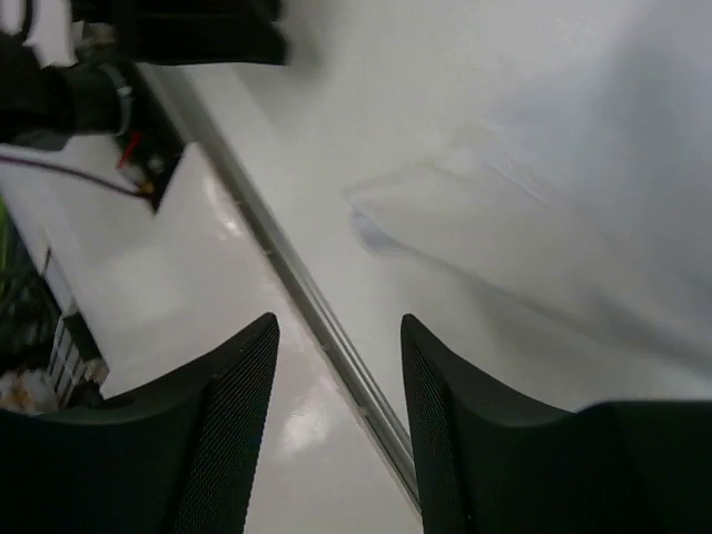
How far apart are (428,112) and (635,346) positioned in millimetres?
157

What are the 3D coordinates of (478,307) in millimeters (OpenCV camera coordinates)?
(71, 20, 252)

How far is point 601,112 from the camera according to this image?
0.611 ft

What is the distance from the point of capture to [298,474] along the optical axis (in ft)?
1.400

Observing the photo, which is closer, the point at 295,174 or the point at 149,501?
the point at 149,501

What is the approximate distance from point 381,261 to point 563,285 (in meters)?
0.114

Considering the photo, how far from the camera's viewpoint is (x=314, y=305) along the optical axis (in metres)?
0.343

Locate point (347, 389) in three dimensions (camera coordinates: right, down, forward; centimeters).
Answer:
(-0.7, 9.2, 34.6)

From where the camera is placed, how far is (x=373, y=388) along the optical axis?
1.082 feet

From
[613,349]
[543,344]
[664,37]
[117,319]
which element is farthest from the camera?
[117,319]

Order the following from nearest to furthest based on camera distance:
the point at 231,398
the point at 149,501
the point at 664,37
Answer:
the point at 149,501 < the point at 231,398 < the point at 664,37

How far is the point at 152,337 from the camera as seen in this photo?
21.96 inches

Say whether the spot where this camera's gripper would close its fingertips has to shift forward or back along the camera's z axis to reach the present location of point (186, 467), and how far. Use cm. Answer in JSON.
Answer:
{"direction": "back", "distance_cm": 8.0}

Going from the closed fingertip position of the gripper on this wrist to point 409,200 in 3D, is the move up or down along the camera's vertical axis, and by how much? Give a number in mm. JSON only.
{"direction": "up", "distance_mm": 60}

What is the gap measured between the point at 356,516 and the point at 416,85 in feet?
1.156

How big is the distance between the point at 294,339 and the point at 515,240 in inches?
8.15

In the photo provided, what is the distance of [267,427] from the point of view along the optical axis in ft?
1.439

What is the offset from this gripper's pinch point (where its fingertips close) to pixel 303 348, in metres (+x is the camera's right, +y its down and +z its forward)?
(-0.038, 0.046, 0.212)

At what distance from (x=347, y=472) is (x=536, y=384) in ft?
0.661

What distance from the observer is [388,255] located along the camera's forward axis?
283 mm

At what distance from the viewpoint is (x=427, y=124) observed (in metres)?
0.240

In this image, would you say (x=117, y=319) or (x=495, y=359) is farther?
(x=117, y=319)

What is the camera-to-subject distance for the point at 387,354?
30.9 cm

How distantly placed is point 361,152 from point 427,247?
73mm

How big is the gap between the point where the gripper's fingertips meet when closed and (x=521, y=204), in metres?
0.125

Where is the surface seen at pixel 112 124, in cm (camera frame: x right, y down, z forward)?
(-22.9, -14.0, 40.5)

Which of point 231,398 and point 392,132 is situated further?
point 392,132
